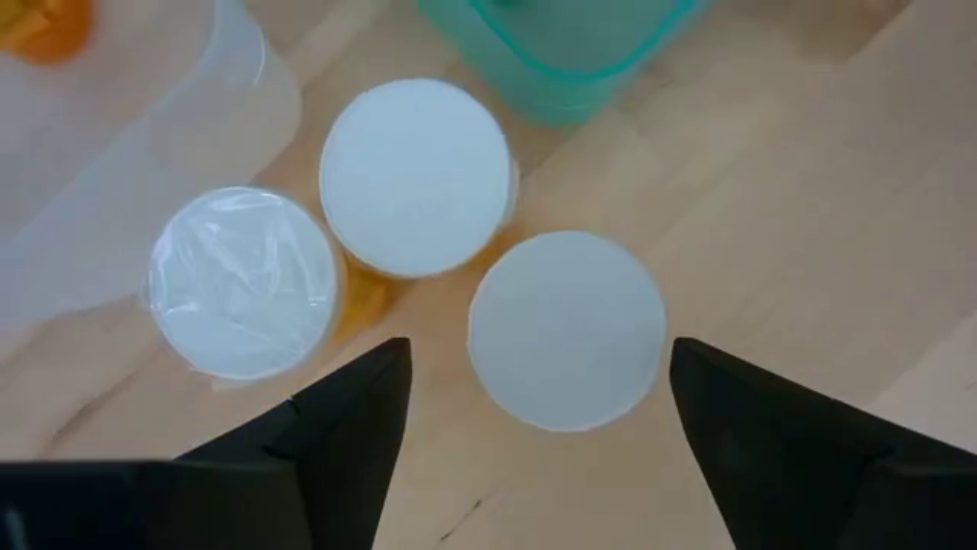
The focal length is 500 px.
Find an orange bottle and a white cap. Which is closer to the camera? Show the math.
Orange bottle: at (46, 25), depth ≈ 17.8 cm
White cap: at (568, 307), depth ≈ 11.2 cm
Depths: 11.2 < 17.8
Closer to the camera: white cap
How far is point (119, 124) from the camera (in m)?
0.180
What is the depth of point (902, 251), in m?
0.179
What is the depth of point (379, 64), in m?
0.179
